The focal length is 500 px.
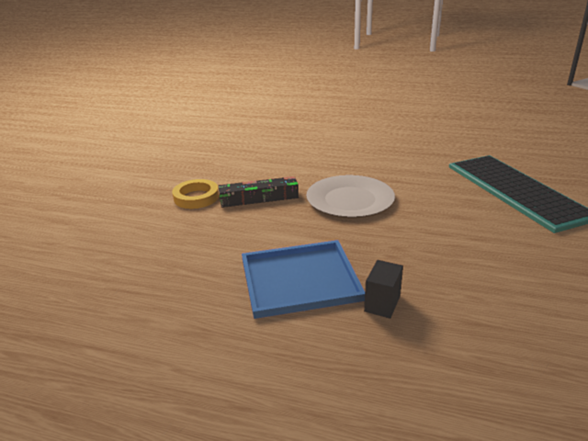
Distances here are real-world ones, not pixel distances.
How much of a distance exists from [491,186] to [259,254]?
1.953ft

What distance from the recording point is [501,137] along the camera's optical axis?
1490 millimetres

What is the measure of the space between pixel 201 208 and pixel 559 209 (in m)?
0.800

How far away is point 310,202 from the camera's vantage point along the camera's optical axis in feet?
3.781

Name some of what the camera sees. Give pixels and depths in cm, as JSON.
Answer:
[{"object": "box", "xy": [383, 288], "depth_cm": 80.5}, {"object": "plate", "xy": [350, 196], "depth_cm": 119.6}]

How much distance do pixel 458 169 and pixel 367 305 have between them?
603 mm

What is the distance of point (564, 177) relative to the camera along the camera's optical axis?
1.250 meters

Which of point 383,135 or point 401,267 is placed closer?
point 401,267

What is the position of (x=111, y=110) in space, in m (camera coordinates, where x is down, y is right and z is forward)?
(-0.404, -0.671, 1.837)

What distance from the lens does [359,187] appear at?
1231mm

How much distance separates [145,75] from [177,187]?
4.084 feet

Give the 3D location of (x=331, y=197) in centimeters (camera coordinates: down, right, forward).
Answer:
(-5.6, 8.9, 119.5)

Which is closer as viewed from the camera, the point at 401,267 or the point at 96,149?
the point at 401,267

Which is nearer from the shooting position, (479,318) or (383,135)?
(479,318)

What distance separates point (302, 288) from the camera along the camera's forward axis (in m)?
0.901

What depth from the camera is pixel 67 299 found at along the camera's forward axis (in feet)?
2.958

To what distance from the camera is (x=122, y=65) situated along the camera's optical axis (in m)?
2.438

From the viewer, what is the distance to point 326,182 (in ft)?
4.082
